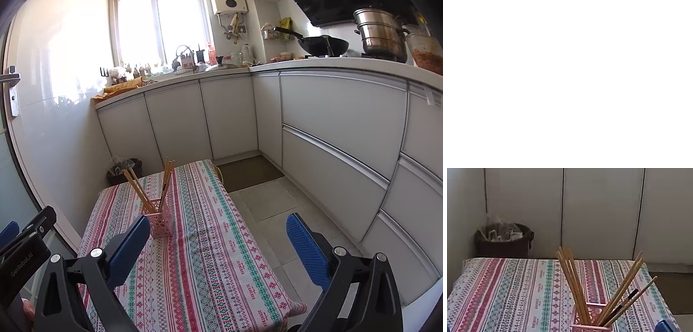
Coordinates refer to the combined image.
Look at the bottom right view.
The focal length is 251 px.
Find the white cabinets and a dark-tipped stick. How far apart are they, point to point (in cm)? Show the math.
White cabinets: pixel (603, 196), depth ≈ 121.8 cm
Dark-tipped stick: pixel (625, 301), depth ≈ 43.1 cm
Offset in the image plane ≈ 39.4 cm
Depth offset = 121.8 - 43.1 = 78.7 cm
Total distance = √(offset in the image plane² + depth offset²) = √(39.4² + 78.7²) = 88.0 cm
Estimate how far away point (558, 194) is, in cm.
123.2
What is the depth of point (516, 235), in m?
1.216
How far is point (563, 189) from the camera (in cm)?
121.7
